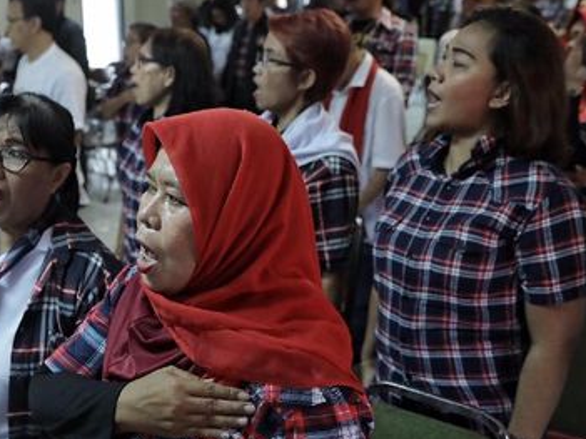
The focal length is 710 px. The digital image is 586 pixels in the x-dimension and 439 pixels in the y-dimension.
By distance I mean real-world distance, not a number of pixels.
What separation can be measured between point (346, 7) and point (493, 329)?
277 cm

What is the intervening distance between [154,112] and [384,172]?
816 mm

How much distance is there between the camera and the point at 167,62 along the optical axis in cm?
208

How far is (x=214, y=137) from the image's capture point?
96cm

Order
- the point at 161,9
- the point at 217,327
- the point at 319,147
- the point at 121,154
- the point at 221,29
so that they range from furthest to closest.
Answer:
the point at 161,9 → the point at 221,29 → the point at 121,154 → the point at 319,147 → the point at 217,327

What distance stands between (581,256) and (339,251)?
1.87 ft

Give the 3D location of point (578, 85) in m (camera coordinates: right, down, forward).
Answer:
(0.88, -0.42, 2.29)

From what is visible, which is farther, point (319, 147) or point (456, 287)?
point (319, 147)

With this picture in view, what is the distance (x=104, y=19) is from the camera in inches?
362

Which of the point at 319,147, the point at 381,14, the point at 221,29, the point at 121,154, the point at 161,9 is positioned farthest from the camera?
the point at 161,9

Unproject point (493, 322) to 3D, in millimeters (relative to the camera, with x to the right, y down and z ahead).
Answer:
(381, 198, 1411)

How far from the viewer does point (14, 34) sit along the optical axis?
3387mm

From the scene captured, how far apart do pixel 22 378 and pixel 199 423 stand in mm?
528

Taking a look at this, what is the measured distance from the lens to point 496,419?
140 centimetres

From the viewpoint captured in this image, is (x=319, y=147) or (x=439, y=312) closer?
(x=439, y=312)

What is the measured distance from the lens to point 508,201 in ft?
4.52

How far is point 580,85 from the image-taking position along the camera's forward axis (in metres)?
2.30

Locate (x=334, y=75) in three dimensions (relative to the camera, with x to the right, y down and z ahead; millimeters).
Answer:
(111, -390, 1938)

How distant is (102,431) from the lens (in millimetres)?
968

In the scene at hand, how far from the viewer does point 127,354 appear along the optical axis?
101 cm

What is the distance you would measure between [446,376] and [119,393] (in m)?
0.74

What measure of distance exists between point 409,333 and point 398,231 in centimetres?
21

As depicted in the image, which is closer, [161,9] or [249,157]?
[249,157]
